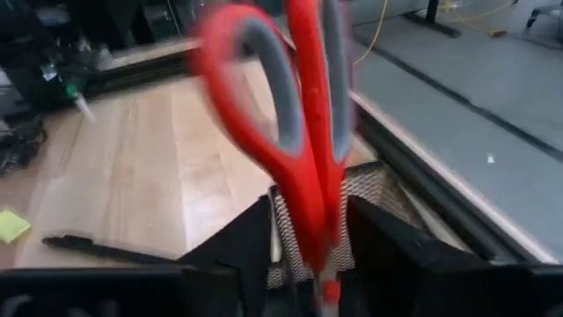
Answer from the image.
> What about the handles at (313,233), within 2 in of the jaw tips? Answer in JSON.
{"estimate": true}
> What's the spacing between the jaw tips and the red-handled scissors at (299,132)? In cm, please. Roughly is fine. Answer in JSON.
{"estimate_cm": 4}
